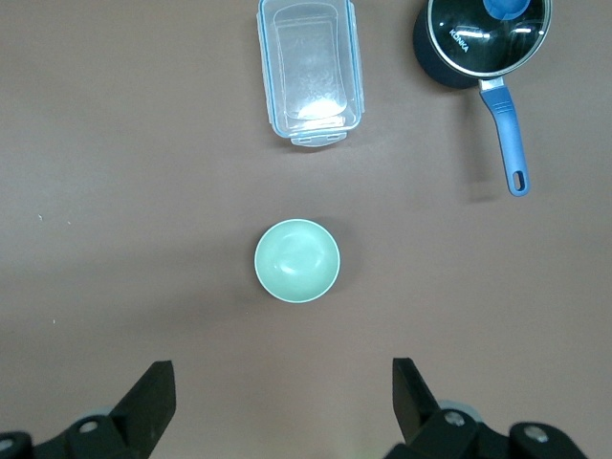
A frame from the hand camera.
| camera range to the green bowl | 0.625 meters. |
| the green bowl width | 0.140 meters. |
